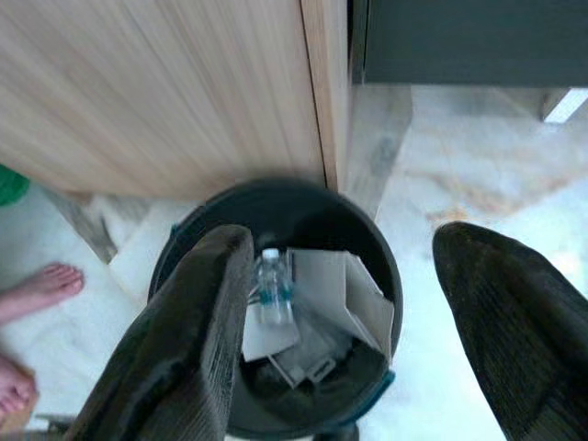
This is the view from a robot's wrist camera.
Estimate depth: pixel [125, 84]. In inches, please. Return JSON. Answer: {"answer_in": 13.9}
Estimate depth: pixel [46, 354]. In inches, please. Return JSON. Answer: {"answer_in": 29.0}
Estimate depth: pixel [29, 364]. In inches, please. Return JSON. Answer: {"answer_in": 29.0}
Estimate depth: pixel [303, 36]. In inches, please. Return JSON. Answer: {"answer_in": 10.6}
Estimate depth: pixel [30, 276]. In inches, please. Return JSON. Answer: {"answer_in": 31.5}
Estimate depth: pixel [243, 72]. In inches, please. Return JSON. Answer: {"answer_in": 12.5}
